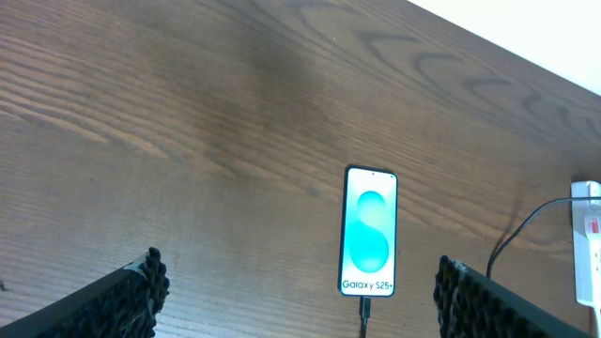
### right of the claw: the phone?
yes

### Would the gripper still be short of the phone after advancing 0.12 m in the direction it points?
yes

